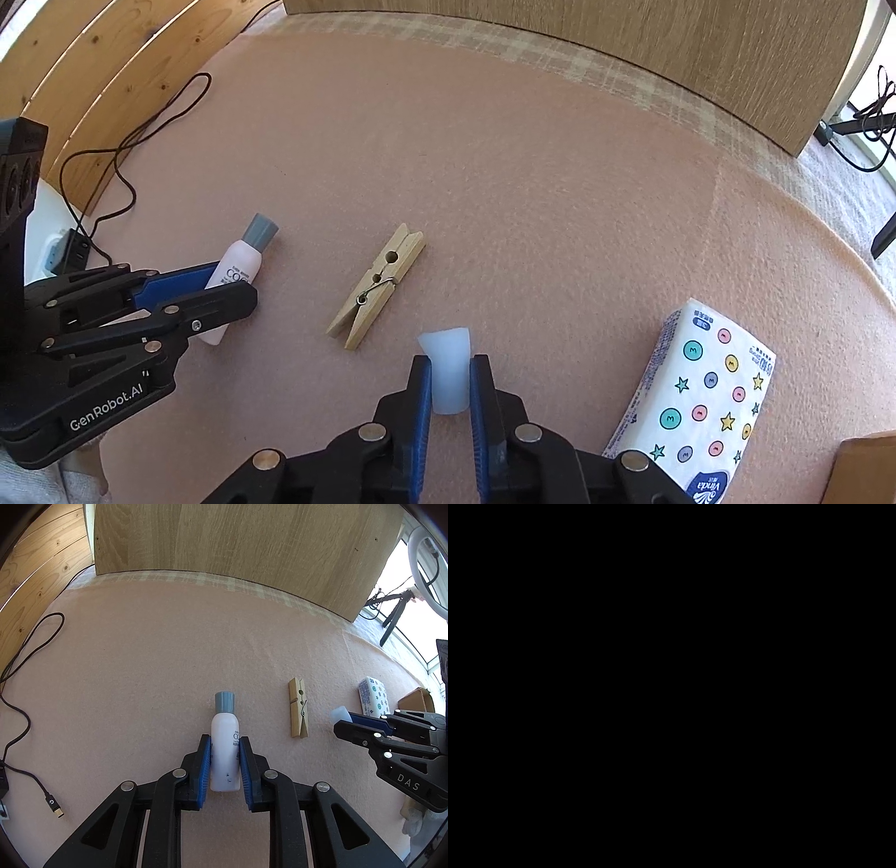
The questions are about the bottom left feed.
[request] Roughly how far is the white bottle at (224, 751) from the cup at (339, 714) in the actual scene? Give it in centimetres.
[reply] approximately 12.2 centimetres
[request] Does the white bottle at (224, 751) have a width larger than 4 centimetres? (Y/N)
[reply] N
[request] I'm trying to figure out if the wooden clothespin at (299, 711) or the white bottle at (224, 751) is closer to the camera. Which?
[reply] the white bottle
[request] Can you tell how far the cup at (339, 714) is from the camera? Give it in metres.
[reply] approximately 0.145 metres
